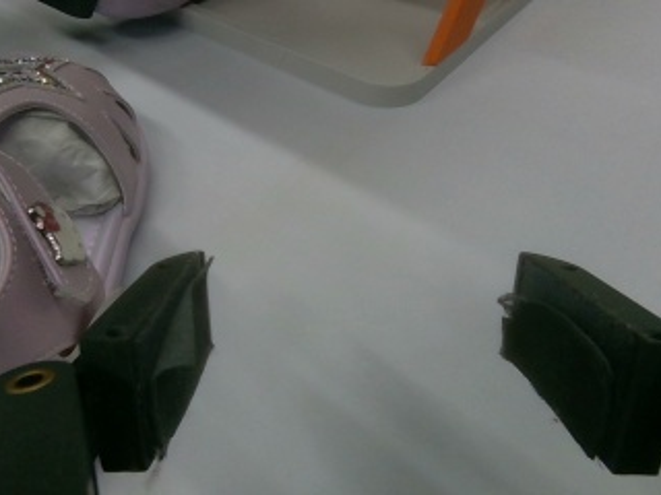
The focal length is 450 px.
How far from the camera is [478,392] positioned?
13.2 centimetres

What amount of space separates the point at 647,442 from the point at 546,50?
246mm

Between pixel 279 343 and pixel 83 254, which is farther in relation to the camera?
pixel 279 343

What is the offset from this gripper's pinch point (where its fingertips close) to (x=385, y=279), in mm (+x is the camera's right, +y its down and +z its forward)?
(13, 3, 44)

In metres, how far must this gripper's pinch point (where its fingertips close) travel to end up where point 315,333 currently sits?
0.038

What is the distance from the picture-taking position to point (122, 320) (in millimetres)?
68

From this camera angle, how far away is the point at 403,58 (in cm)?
23.3

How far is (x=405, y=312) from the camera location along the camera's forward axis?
149 mm

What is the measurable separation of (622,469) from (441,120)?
0.171 meters

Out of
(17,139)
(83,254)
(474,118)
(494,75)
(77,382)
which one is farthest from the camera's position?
(494,75)

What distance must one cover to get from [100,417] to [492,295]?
12.6 cm

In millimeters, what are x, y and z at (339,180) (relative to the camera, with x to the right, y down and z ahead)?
(4, -28, 187)

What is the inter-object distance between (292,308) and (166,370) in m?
0.078

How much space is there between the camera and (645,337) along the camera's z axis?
0.066 m

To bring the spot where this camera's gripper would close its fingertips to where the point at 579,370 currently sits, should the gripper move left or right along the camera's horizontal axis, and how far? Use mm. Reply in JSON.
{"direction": "right", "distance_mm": 37}

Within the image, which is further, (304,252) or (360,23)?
(360,23)

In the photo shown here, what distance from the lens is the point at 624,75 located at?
24.1 centimetres

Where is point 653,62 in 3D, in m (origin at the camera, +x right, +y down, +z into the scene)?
(0.177, -0.101, 0.250)

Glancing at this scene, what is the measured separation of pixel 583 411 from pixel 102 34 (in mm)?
303

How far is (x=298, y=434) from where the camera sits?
0.408 ft

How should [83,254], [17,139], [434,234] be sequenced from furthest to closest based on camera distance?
[434,234] → [17,139] → [83,254]

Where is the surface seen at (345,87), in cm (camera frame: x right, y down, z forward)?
(0.7, -7.9, 22.2)

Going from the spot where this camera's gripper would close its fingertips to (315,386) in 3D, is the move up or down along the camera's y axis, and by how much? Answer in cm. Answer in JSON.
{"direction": "down", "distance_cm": 3.3}

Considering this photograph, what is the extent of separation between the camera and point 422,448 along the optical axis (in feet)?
0.402

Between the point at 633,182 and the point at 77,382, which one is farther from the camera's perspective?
the point at 633,182

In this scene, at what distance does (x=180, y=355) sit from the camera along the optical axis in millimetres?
78

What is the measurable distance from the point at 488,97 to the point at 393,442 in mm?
176
